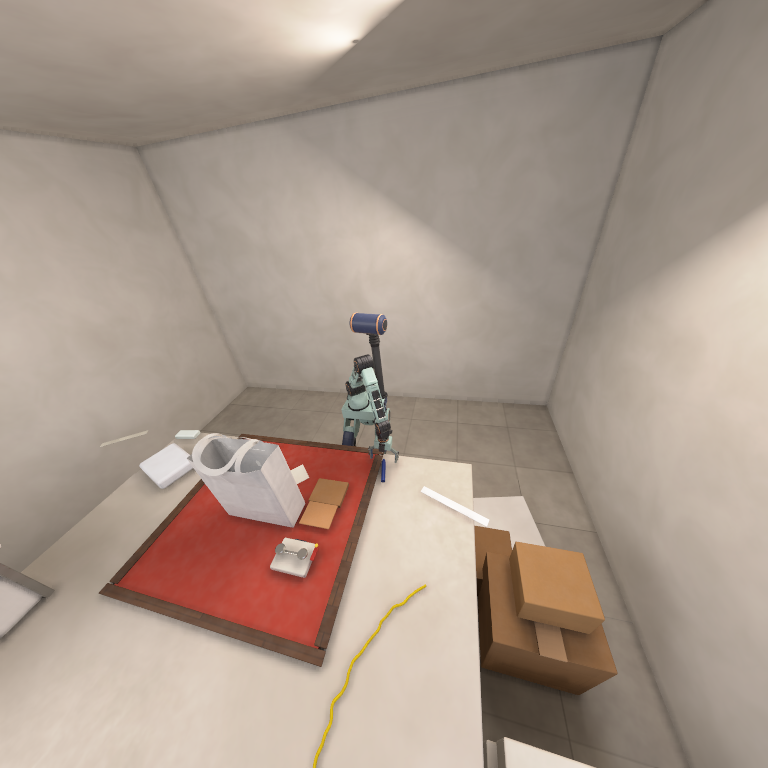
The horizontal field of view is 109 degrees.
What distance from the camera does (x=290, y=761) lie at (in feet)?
2.553

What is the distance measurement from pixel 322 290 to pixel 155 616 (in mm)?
2590

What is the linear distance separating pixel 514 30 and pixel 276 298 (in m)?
2.594

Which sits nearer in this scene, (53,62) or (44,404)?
(53,62)

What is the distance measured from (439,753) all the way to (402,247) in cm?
279.8

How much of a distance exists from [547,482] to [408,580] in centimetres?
167.5

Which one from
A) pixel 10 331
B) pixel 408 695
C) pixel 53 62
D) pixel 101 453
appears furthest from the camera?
pixel 101 453

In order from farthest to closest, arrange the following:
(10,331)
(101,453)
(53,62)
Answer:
(101,453), (10,331), (53,62)

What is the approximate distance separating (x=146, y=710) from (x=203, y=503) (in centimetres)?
76.9

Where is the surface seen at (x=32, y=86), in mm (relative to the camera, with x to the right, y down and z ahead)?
(-1666, -1410, 1280)

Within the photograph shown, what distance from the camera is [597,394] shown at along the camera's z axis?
1971 millimetres

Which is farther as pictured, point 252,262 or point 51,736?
point 252,262

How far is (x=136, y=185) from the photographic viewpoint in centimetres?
245.2

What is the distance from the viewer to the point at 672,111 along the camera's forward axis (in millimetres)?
1400

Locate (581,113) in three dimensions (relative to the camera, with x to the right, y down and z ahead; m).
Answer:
(1.263, -1.729, 1.727)

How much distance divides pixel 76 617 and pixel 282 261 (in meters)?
2.745

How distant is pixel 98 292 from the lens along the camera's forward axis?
2230 millimetres

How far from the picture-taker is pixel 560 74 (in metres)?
1.657

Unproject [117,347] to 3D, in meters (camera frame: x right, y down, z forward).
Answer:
(-2.344, -0.321, 2.375)

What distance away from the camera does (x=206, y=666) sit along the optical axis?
96.1 cm

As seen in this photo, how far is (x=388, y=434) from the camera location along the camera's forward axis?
1.480 meters

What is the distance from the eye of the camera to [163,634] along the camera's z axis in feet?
3.436

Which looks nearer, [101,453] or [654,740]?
[654,740]
